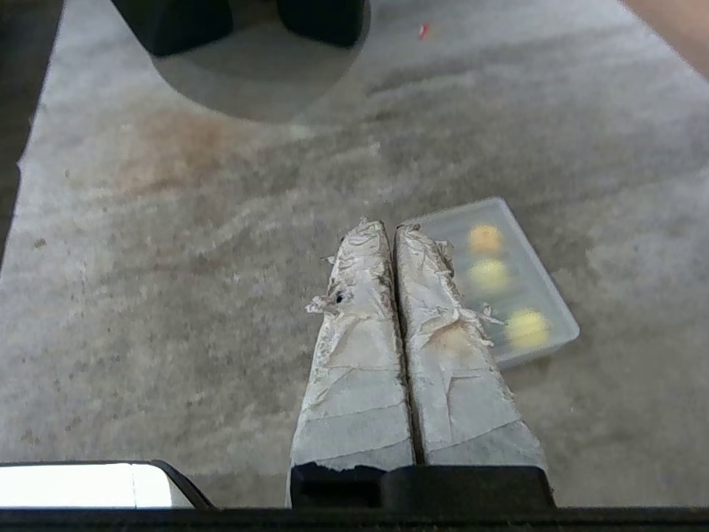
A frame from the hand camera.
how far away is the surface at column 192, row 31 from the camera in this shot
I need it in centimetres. Roughly 123.2 centimetres
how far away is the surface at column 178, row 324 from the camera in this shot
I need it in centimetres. Roughly 81.4 centimetres
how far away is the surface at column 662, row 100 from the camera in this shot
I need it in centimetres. Roughly 103.2 centimetres
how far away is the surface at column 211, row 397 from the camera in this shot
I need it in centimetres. Roughly 73.9 centimetres
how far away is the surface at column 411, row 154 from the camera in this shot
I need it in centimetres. Roughly 99.3 centimetres
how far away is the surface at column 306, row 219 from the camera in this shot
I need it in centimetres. Roughly 92.0 centimetres
